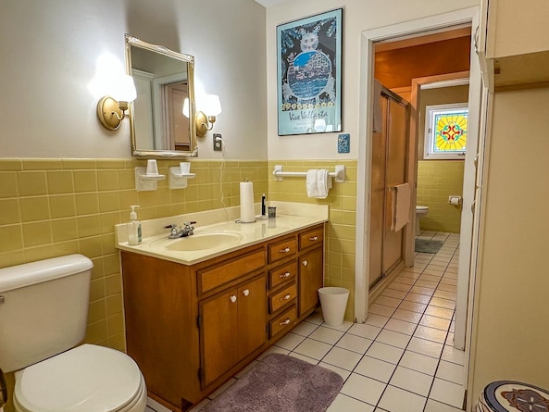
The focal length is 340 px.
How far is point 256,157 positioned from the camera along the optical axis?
279cm

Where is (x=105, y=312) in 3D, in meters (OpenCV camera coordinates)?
(-0.90, 0.57, 1.83)

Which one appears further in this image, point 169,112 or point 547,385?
point 169,112

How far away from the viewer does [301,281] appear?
2.41m

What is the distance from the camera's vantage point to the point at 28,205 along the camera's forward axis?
152cm

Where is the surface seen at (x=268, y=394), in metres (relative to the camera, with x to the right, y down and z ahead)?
(-0.03, 1.01, 1.81)

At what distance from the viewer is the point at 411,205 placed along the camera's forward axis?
370cm

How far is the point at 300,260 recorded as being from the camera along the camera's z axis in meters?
2.38

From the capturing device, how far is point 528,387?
1232 mm

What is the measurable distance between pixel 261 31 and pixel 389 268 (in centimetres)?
253

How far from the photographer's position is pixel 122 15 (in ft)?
5.96

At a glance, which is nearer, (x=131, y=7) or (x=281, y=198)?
(x=131, y=7)

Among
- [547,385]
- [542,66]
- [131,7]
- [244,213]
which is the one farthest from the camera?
[244,213]

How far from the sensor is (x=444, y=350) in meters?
2.22

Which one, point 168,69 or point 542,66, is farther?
point 168,69

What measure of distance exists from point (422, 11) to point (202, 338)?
2.36 meters

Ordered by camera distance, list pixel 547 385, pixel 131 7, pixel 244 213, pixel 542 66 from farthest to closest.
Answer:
pixel 244 213 → pixel 131 7 → pixel 547 385 → pixel 542 66

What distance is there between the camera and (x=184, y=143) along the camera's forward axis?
2168 millimetres

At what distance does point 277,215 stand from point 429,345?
1467 millimetres

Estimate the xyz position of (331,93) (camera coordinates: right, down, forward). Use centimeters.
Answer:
(43, -85, 252)

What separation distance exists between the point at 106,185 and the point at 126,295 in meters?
0.61

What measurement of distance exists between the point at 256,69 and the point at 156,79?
980 millimetres

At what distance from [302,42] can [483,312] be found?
2.19m
